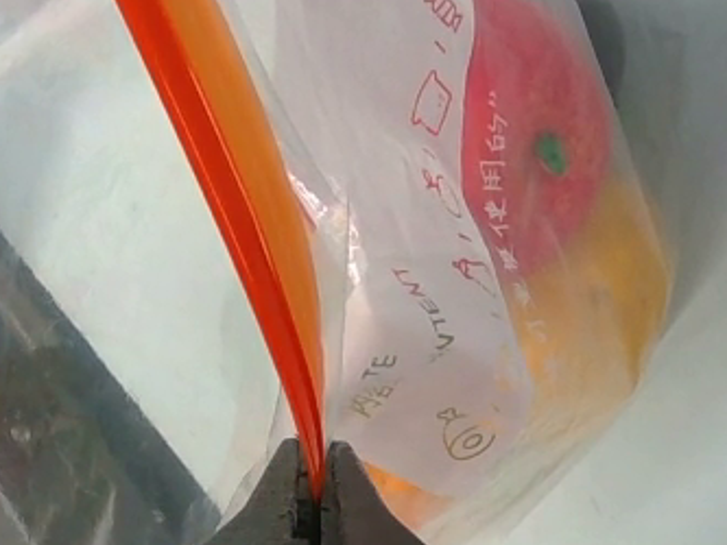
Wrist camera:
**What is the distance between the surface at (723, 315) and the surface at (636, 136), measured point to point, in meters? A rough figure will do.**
About 0.07m.

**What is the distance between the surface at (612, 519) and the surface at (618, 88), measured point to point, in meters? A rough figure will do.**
About 0.16m.

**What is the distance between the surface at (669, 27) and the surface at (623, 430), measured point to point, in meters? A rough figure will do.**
About 0.14m.

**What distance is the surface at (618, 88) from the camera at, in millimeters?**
Looks like 310mm.

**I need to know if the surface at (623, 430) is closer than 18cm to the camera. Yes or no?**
no

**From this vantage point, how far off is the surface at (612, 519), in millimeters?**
322mm or so.

